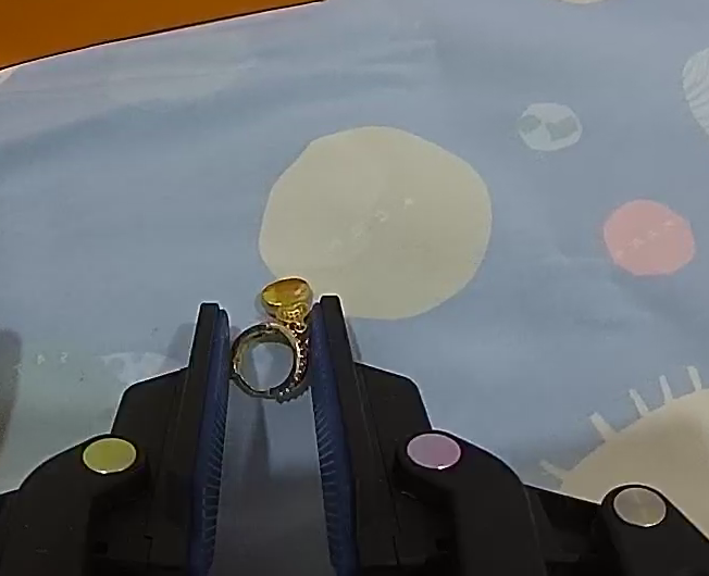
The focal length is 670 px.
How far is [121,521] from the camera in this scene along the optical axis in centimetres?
7.3

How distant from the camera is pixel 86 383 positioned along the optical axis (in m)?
0.13

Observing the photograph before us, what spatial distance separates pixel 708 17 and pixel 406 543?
161 millimetres

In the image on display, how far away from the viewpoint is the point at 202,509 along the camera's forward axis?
0.08 m

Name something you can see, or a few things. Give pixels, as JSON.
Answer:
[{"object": "gold ring", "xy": [272, 354]}]

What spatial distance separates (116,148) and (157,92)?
2.0 cm

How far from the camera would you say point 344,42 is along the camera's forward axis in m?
0.17

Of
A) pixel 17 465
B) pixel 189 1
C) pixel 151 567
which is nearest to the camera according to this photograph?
pixel 151 567

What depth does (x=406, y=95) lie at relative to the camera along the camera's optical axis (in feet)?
0.52

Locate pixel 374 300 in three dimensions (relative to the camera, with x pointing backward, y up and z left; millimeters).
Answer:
(-133, -3, -4)

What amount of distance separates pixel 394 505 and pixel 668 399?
6.5 cm

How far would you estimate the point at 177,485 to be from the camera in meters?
0.08

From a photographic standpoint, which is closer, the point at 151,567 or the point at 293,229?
the point at 151,567

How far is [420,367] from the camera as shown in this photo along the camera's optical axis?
12.5 cm

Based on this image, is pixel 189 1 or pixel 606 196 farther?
pixel 189 1

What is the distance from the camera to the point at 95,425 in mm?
126

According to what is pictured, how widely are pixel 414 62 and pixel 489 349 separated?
0.256 feet

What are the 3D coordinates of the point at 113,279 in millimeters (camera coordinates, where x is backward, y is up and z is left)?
(-142, 1, 53)
